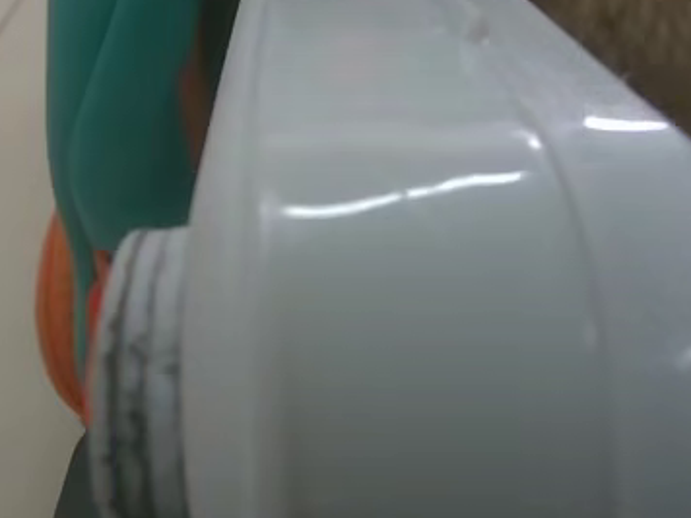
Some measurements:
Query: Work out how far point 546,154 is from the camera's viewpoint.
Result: Depth: 0.06 m.
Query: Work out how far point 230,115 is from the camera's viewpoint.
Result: Depth: 0.07 m.
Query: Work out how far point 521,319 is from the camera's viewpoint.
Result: Depth: 0.06 m.
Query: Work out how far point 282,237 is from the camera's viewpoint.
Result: Depth: 0.06 m.
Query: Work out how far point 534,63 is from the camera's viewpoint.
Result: Depth: 0.08 m.
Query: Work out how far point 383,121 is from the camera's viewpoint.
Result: Depth: 0.07 m.
